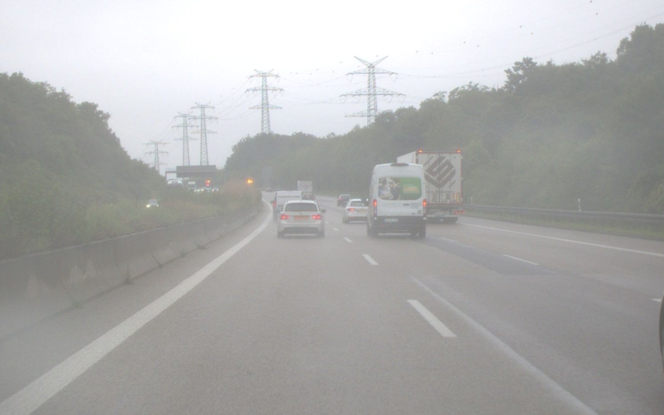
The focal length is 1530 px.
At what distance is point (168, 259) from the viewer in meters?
32.4

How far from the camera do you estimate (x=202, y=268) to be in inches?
1249

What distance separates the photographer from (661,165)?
73.6 metres

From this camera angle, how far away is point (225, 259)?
3669 centimetres

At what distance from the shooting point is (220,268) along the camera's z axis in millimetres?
32579

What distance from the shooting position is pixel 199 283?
27.0 m

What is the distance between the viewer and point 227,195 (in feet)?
205

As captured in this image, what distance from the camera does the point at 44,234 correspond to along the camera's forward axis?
18.3 meters

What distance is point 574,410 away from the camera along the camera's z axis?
10945 millimetres
